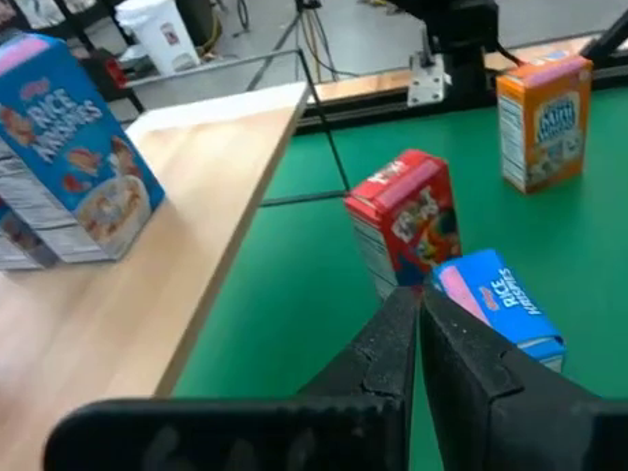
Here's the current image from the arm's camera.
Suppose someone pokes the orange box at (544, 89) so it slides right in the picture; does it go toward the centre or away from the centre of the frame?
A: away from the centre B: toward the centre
A
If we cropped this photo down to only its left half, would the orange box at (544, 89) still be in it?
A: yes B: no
B
